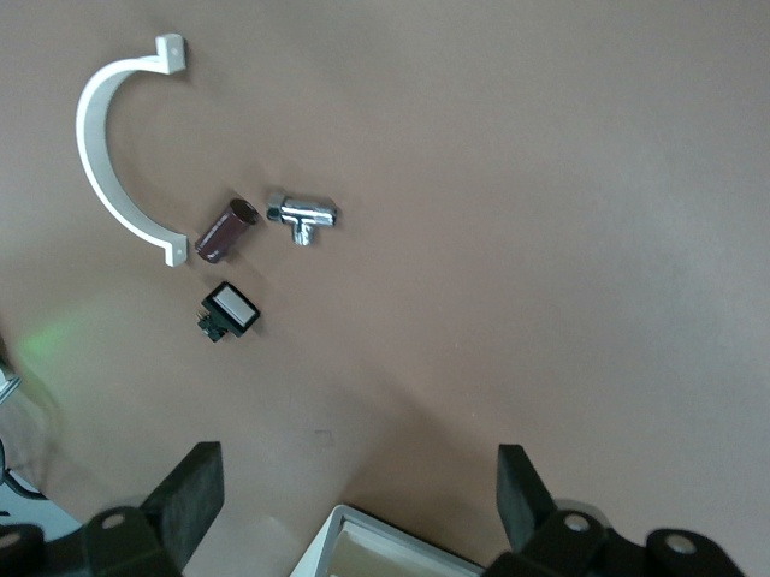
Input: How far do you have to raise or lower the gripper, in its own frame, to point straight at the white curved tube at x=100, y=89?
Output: 212 mm up
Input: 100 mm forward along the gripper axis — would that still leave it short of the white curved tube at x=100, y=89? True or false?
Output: True
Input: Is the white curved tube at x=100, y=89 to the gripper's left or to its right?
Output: Left
